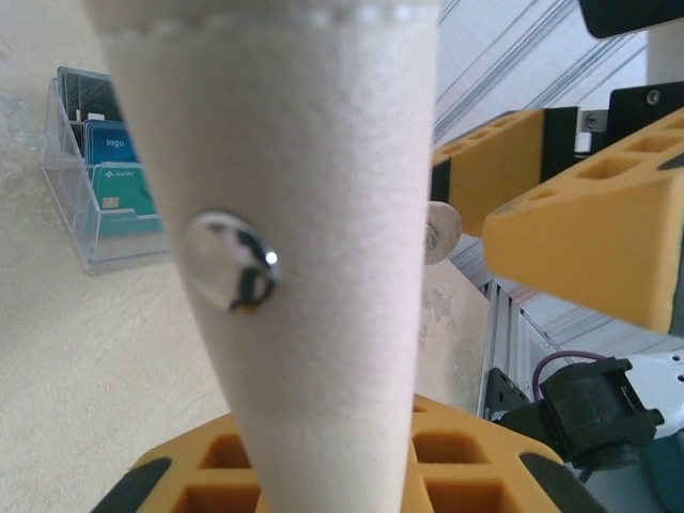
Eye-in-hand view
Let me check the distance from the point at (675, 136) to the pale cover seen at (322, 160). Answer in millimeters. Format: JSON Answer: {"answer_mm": 95}
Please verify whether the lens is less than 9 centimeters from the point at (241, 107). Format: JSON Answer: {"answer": true}
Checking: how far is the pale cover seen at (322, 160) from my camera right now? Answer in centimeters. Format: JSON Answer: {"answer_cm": 4.0}
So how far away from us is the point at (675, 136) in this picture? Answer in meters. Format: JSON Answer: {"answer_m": 0.092}
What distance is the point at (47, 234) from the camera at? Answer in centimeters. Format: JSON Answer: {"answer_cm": 27.8}
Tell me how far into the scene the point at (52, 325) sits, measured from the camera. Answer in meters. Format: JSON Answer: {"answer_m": 0.249}
